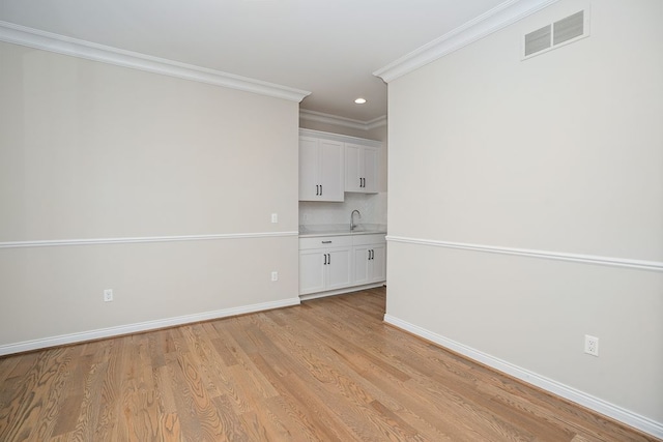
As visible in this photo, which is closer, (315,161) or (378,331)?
(378,331)

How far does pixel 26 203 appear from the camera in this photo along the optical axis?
2.74 metres

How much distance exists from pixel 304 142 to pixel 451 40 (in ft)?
7.79

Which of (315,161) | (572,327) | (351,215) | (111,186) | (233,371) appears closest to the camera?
(572,327)

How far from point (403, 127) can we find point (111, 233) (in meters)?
3.13

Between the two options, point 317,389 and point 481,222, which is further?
point 481,222

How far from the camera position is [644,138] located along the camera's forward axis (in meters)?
1.76

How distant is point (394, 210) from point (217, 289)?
2.21 meters

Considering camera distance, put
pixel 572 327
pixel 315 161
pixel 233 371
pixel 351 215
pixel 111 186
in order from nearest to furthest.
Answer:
pixel 572 327
pixel 233 371
pixel 111 186
pixel 315 161
pixel 351 215

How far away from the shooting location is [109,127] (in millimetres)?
3049

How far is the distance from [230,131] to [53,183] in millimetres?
1720

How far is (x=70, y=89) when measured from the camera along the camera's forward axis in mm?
2891

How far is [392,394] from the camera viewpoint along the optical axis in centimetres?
215

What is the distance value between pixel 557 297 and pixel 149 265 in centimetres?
361

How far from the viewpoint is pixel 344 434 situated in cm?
176

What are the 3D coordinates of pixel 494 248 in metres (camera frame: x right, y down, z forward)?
(1.30, 0.22, 2.50)

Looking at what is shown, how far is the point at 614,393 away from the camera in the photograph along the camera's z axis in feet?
6.18

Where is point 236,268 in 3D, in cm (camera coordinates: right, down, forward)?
(-113, 57, 376)

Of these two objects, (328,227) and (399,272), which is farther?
(328,227)

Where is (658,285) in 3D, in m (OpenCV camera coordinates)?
(1.79, 0.35, 1.73)

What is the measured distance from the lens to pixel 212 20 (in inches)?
99.7

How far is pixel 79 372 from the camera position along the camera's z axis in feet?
7.97

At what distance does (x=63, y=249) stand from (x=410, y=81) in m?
3.70
